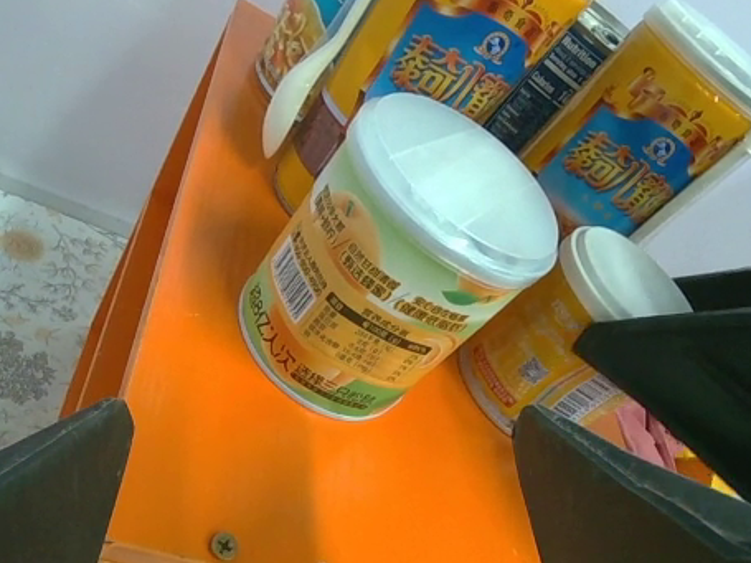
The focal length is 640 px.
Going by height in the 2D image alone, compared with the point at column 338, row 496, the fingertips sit higher.
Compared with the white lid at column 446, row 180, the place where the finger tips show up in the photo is lower.
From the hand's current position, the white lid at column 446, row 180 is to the right.
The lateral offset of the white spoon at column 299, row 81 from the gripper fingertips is 0.009m left.
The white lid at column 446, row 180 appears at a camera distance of 0.180m.
